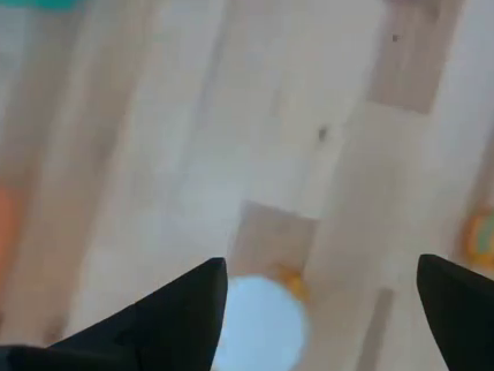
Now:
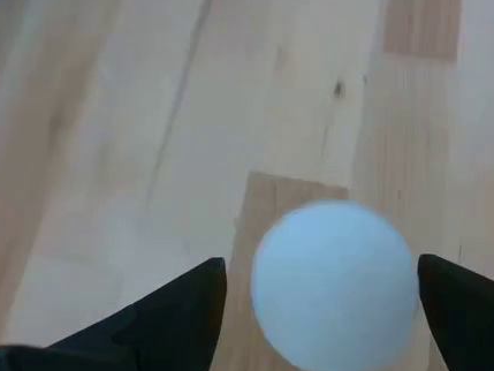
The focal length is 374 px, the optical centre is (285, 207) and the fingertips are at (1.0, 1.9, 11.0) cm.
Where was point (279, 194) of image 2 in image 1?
[264, 221]
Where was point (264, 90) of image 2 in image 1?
[260, 131]
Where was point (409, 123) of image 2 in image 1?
[378, 170]
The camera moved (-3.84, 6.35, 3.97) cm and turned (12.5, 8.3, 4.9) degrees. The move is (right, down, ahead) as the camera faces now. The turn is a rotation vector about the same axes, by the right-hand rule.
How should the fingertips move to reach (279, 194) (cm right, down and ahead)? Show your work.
Match in image 1: (264, 221)
Lens distortion: small
Corrected for the turn = (264, 221) rotated by (-12.5, -8.3, -4.9) degrees = (212, 310)
Disparity in y = 310 - 194 = 116 px
Pixels from centre = 310 - 207 = 103 px
Depth = (focal length * move down - pixels from centre * move ahead) / disparity = (374 * 6.35 - 103 * 3.97) / 116 = (2374.9 - 408.91) / 116 = 1965.99 / 116 = 16.9 cm
Right of the camera = (x - centre x) * depth / focal length = (279 - 285) * 16.9 / 374 = -0.3 cm
Down from the camera = (y - centre y) * depth / focal length = (194 - 207) * 16.9 / 374 = -0.6 cm
Offset = (right, down, depth) - fingertips = (-0.3, -0.6, 16.9) - (1.0, 1.9, 11.0) = (-1.3, -2.5, 5.9) cm
Between the fingers? no
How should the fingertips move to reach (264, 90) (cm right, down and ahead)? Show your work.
Match in image 1: (260, 131)
Lens distortion: small
Corrected for the turn = (260, 131) rotated by (-12.5, -8.3, -4.9) degrees = (203, 218)
Disparity in y = 218 - 90 = 128 px
Pixels from centre = 218 - 207 = 11 px
Depth = (focal length * move down - pixels from centre * move ahead) / disparity = (374 * 6.35 - 11 * 3.97) / 128 = (2374.9 - 43.67) / 128 = 2331.23 / 128 = 18.2 cm
Right of the camera = (x - centre x) * depth / focal length = (264 - 285) * 18.2 / 374 = -1.0 cm
Down from the camera = (y - centre y) * depth / focal length = (90 - 207) * 18.2 / 374 = -5.7 cm
Offset = (right, down, depth) - fingertips = (-1.0, -5.7, 18.2) - (1.0, 1.9, 11.0) = (-2.0, -7.6, 7.2) cm
Between the fingers? no
